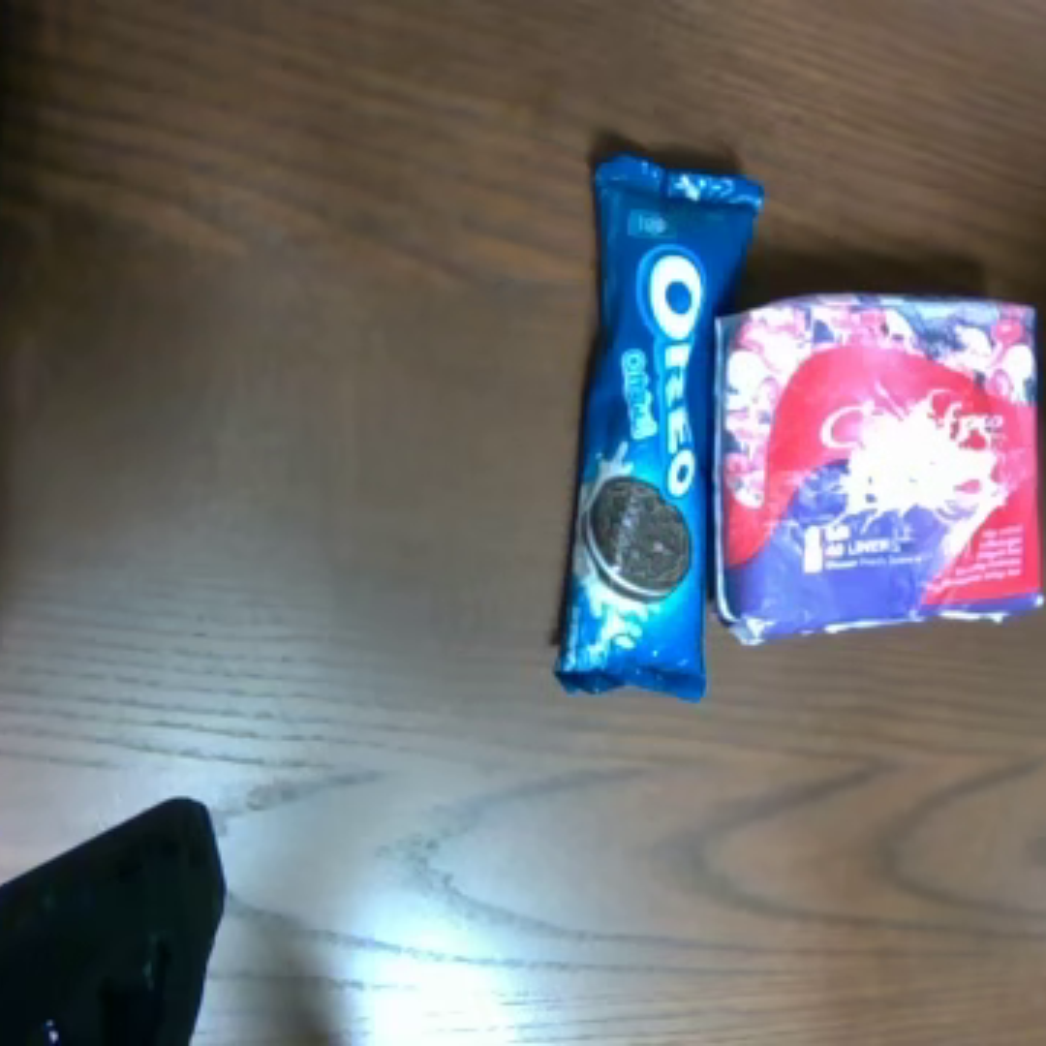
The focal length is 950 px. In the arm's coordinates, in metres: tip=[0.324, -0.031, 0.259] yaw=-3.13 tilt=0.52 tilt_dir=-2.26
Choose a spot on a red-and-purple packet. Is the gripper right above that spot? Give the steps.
Red-and-purple packet: pixel (876, 387)
Going straight down, the gripper lands at: (406, 567)
Gap right in the picture ≈ 0.158 m
Gap up in the picture ≈ 0.067 m
Picture right, in the arm's axes = (cos(yaw), sin(yaw)) = (cos(-3.13), sin(-3.13)) = (-1.000, -0.012)
Picture up, in the arm's axes = (-sin(yaw), cos(yaw)) = (0.012, -1.000)
Move = gap right · picture right + gap up · picture up = 0.158 · (-1.000, -0.012) + 0.067 · (0.012, -1.000) = (-0.157, -0.069) m
Target = tip + move = (0.324, -0.031) + (-0.157, -0.069) = (0.167, -0.100) m
Distance to move = √((-0.157)² + (-0.069)²) = 0.171 m
Lined up (within 0.02 m)? 0.171 ≥ 0.02, so no
